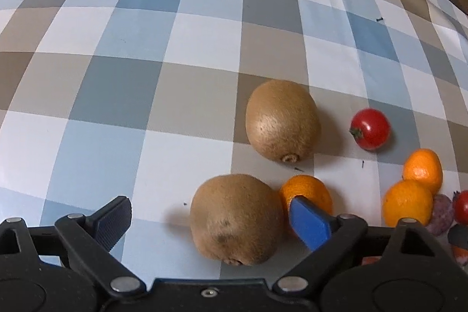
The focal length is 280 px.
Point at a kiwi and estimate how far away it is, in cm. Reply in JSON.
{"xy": [234, 224], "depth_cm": 13.8}
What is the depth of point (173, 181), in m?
0.188
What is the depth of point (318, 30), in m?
0.267
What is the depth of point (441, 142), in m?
0.229
